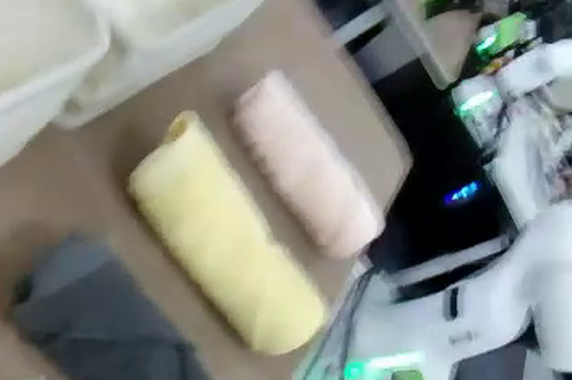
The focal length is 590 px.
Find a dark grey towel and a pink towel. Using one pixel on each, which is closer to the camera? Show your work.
Dark grey towel: pixel (82, 309), depth ≈ 36.3 cm
Pink towel: pixel (317, 182), depth ≈ 62.2 cm
Compare the depths: 36.3 < 62.2
Closer to the camera: dark grey towel
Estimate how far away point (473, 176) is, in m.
1.847
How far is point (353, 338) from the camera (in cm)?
91.1
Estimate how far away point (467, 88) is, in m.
1.693
